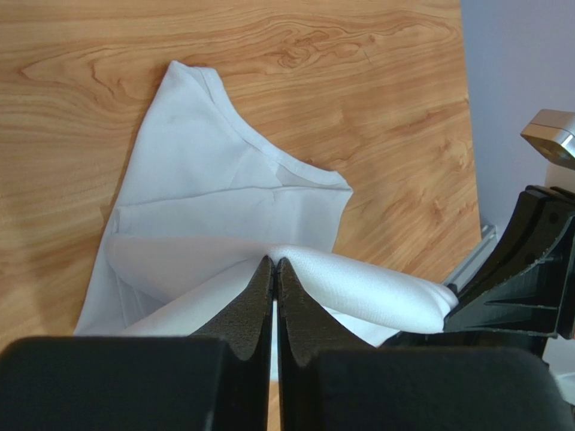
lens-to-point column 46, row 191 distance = 23.1 centimeters.
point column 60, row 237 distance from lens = 23.8 centimeters.
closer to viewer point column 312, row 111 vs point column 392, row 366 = Point column 392, row 366.
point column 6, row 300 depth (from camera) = 21.9 centimeters.
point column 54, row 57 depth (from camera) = 23.1 centimeters.
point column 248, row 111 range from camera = 33.7 centimeters.
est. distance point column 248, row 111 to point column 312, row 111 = 8.2 centimeters.
